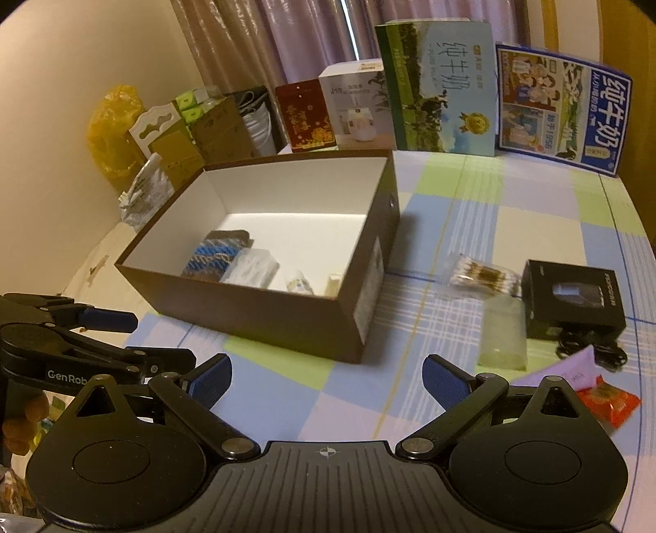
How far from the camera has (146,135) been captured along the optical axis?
1162 mm

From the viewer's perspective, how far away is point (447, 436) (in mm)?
60

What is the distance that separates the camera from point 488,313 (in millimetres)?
308

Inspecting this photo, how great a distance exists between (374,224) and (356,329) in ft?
0.36

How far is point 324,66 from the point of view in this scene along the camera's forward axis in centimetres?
129.5

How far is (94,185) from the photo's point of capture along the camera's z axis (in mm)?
1248

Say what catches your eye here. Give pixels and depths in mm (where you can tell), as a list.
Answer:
- orange packet [611, 404]
- clear case [502, 332]
- cotton swab pack [484, 277]: 317 mm
- black box [574, 299]: 243 mm

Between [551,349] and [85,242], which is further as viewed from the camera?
[85,242]

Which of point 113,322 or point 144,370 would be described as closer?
point 144,370

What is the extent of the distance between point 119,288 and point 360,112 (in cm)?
106.5

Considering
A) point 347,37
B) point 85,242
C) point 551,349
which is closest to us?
point 551,349

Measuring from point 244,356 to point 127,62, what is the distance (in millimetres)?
1827

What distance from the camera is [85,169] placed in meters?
1.17

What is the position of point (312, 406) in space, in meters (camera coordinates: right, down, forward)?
(-0.015, 0.124, 0.296)

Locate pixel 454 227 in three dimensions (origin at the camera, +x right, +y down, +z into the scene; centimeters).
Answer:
(18.3, -8.1, 40.8)

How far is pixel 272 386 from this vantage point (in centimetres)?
32.1

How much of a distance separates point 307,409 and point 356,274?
0.480 feet

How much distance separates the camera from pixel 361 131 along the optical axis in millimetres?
573
